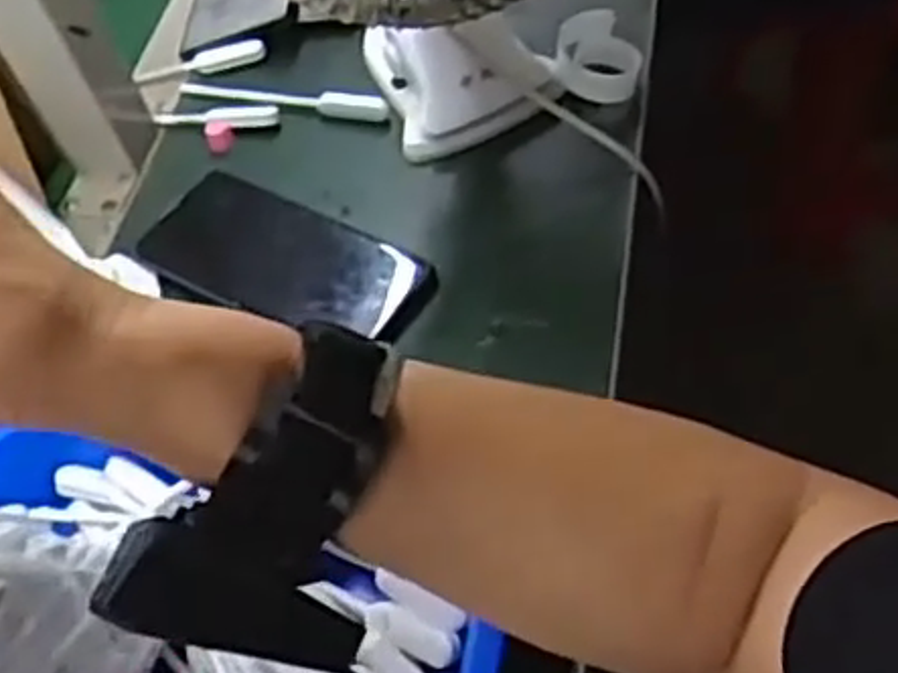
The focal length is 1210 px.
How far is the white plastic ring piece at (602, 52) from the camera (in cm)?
75.4
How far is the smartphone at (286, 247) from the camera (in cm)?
67.0
